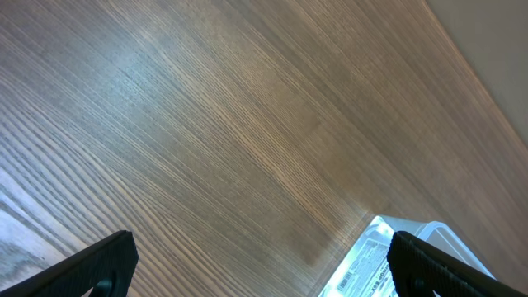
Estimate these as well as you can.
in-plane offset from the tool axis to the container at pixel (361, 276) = 12 cm right / 20 cm down
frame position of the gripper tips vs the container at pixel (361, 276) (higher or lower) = higher
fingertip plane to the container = 15 cm
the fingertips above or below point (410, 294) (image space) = above
